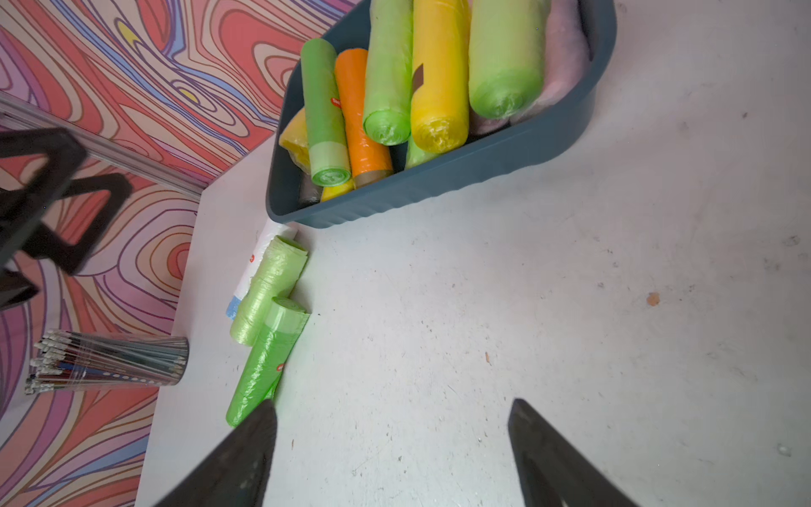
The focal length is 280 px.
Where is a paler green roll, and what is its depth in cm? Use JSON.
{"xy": [330, 173], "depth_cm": 30.1}
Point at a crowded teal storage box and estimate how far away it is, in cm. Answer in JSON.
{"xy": [533, 141], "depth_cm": 19.4}
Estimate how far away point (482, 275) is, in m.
0.245
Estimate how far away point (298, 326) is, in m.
0.356
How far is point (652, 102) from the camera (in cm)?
20.4
